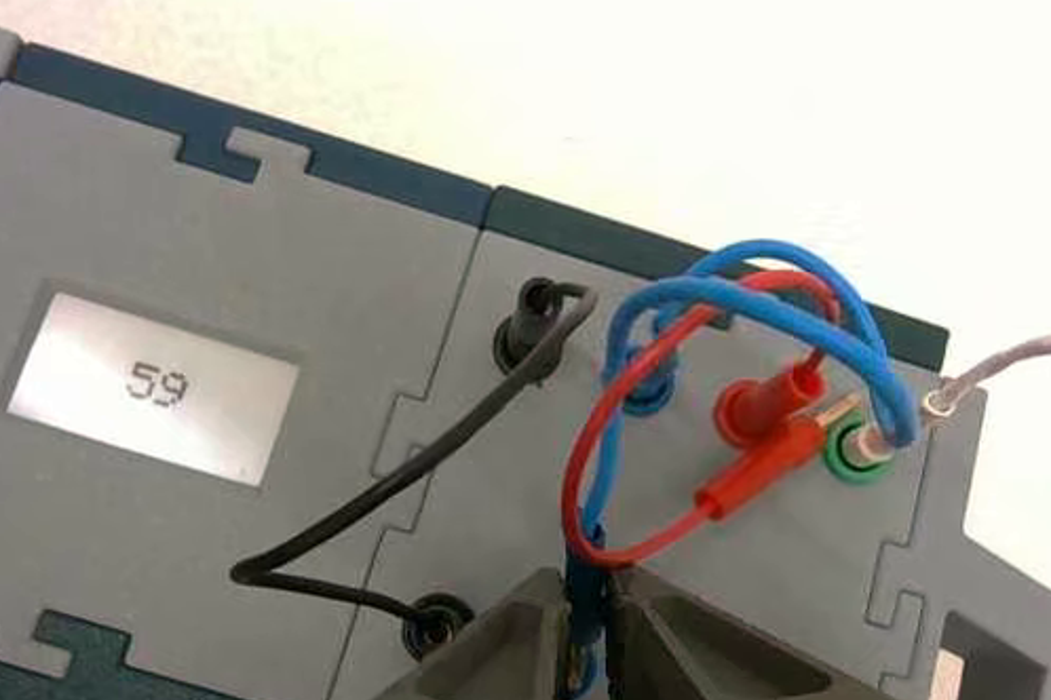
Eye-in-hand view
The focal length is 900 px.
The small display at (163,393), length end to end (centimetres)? Approximately 4.9 centimetres
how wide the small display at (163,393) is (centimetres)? Approximately 2.5 centimetres
